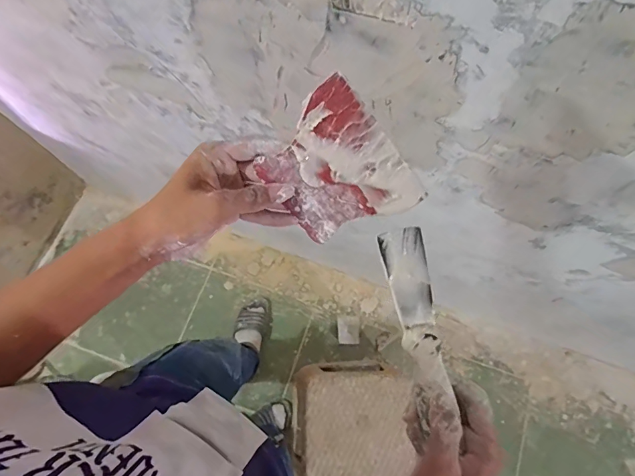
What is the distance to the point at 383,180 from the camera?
1.099 feet

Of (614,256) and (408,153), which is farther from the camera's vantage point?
(614,256)

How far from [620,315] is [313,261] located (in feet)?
3.01

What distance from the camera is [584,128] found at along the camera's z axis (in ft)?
1.66

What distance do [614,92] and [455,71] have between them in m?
0.17

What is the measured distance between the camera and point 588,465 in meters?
1.36

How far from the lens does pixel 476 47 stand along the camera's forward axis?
1.467 ft

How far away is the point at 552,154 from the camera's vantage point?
0.57 m

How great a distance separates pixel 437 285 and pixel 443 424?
2.642ft

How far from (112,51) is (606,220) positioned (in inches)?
34.07

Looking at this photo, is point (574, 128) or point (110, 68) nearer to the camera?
point (574, 128)

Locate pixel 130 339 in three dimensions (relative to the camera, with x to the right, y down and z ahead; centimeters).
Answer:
(-65.1, 35.2, 143.4)

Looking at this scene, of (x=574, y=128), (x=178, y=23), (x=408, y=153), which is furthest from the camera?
(x=408, y=153)

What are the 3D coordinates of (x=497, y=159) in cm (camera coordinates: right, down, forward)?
(27.2, -11.9, 62.2)

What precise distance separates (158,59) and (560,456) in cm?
163.5

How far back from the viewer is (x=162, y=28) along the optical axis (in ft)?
1.95

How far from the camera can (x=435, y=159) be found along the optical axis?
2.196 ft

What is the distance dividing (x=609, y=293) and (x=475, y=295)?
469 millimetres

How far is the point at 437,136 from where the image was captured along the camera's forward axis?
61.4 cm

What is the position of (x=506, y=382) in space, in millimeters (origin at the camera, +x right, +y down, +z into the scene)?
(667, 508, 1452)

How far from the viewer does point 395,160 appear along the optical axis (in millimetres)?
325

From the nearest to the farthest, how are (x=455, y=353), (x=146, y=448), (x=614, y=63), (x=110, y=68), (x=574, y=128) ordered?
1. (x=146, y=448)
2. (x=614, y=63)
3. (x=574, y=128)
4. (x=110, y=68)
5. (x=455, y=353)
